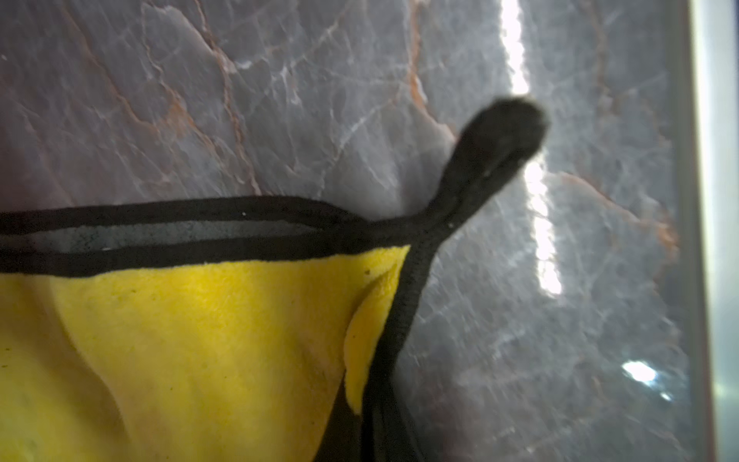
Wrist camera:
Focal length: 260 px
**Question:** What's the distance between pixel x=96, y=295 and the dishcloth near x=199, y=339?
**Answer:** 0.054m

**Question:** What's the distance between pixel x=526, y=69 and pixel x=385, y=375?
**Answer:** 0.094m

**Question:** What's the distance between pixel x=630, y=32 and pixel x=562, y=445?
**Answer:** 0.122m

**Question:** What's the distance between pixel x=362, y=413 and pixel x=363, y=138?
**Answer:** 0.076m

